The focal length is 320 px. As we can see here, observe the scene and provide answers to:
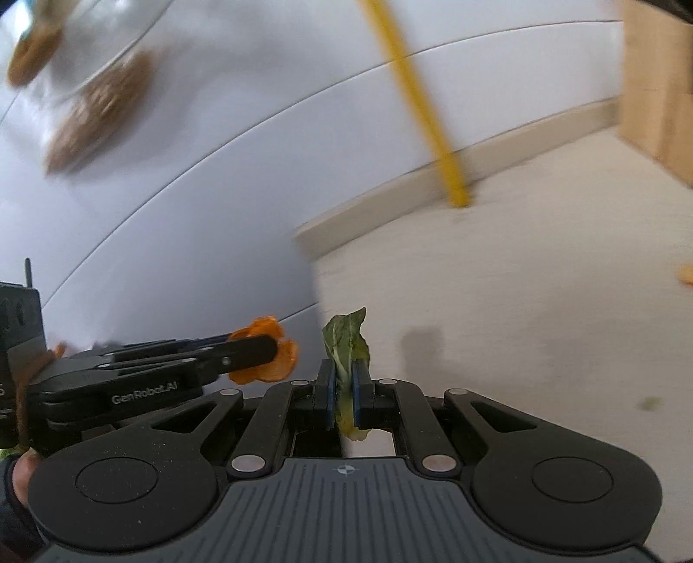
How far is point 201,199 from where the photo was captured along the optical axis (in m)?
0.328

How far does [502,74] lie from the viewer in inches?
11.33

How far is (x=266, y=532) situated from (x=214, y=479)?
0.017 meters

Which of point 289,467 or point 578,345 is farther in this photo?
point 578,345

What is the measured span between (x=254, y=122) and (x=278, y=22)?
0.366 feet

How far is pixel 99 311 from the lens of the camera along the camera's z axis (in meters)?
0.384

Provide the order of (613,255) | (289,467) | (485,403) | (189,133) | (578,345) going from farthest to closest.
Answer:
1. (189,133)
2. (613,255)
3. (578,345)
4. (485,403)
5. (289,467)

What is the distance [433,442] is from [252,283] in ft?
1.246

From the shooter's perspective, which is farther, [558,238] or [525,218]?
[525,218]

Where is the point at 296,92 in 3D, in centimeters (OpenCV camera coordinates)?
(-5.0, -20.2, 28.0)

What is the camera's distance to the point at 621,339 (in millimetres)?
164

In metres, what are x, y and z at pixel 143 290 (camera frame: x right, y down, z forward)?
(-0.280, -0.003, 0.383)

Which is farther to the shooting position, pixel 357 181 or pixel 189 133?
pixel 357 181

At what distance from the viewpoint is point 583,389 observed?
0.159 metres

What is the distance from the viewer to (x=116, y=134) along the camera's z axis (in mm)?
252

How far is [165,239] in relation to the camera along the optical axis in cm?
34.6

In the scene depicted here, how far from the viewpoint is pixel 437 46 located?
26.4cm

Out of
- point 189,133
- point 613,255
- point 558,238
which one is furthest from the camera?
point 189,133

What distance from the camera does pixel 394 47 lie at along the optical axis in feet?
0.818

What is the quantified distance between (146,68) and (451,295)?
14.13 inches

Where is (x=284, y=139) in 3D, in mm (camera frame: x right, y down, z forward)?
(-65, -161, 307)

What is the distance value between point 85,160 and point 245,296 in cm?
28.2

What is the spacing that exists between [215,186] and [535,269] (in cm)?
33.0
